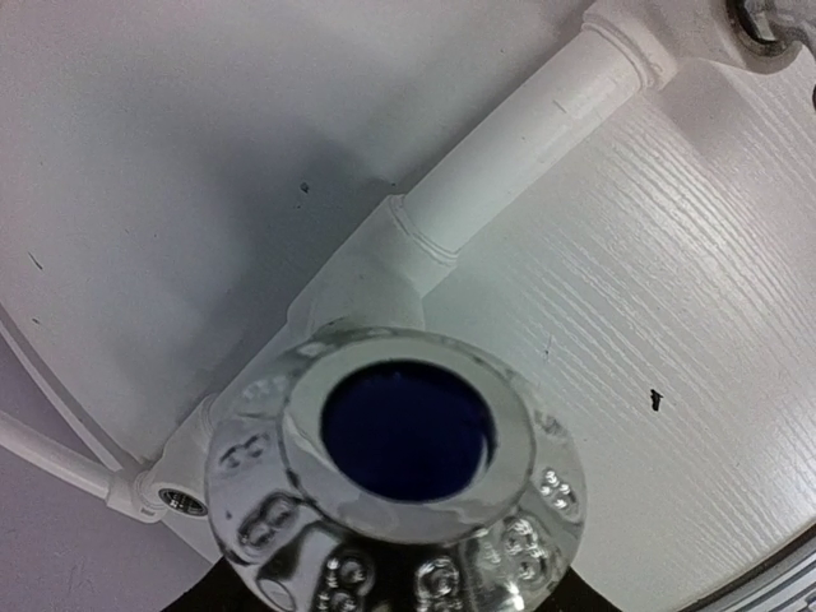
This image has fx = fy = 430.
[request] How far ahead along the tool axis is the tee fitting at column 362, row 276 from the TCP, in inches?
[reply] 2.7 inches
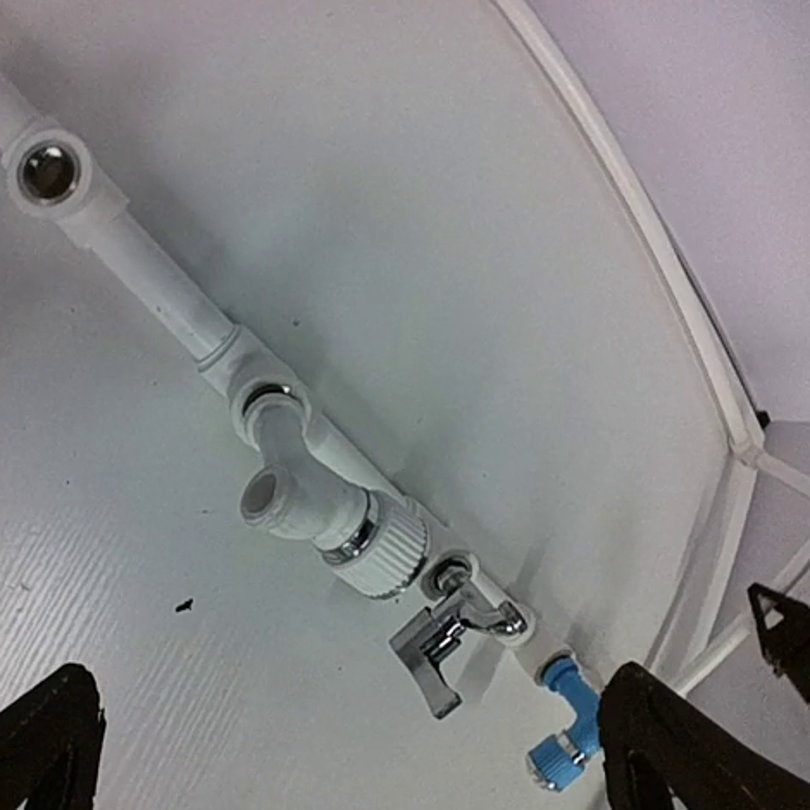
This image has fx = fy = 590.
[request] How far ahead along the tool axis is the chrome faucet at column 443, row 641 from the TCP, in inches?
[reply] 5.8 inches
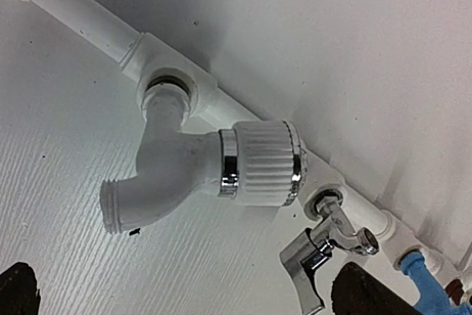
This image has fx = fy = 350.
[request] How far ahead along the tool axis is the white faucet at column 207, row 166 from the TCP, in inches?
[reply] 2.0 inches
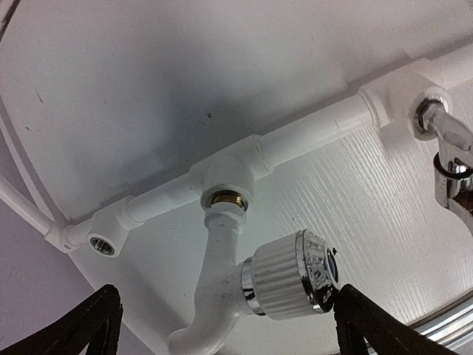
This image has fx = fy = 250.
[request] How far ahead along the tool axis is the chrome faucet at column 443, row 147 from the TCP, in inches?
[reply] 1.5 inches
